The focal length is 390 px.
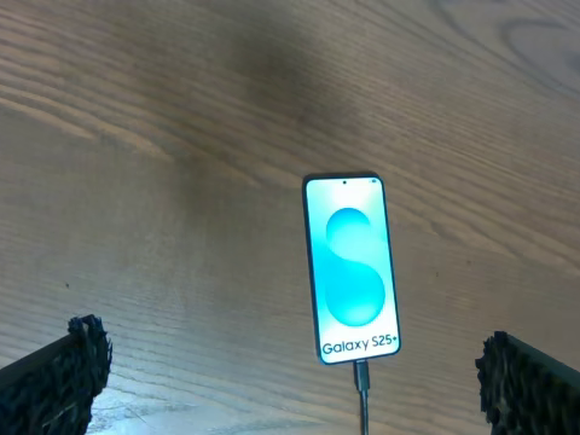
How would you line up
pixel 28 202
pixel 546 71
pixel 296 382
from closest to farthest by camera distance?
pixel 28 202, pixel 296 382, pixel 546 71

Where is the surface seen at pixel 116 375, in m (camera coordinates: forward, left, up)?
(0.289, 0.128, -0.116)

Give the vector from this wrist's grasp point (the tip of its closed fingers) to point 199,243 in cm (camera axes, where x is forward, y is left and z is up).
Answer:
(22.1, 7.2, 1.3)

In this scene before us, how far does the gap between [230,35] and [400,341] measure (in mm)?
308

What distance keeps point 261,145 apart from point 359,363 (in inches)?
8.03

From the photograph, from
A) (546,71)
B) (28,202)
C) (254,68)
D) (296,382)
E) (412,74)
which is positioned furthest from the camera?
(546,71)

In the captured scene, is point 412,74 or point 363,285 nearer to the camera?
point 363,285

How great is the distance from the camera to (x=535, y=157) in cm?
41.6

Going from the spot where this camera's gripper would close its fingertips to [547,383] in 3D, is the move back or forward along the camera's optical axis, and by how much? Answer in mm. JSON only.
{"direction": "back", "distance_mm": 23}

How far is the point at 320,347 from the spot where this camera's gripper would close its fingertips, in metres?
0.240

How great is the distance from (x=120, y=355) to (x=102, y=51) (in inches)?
9.46

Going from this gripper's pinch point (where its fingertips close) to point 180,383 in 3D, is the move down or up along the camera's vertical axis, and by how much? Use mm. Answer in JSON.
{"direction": "down", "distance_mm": 93}

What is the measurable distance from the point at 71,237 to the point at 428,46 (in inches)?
14.75

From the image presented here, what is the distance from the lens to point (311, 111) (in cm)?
35.7

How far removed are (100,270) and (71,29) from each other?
0.194 metres

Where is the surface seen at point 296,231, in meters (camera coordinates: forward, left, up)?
(0.338, -0.006, -0.012)

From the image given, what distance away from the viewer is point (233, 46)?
34.6 cm

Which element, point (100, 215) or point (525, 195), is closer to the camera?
point (100, 215)

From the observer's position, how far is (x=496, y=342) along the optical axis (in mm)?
90

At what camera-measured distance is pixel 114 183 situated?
12.07 inches

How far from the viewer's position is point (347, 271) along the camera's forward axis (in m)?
0.336

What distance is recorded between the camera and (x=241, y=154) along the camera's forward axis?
335mm

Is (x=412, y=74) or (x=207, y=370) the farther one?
(x=412, y=74)

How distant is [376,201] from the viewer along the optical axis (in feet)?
1.155

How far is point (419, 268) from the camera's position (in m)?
0.363

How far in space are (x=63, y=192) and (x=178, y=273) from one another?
0.345 feet

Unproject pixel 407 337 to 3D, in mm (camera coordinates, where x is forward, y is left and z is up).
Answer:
(351, -106, -108)
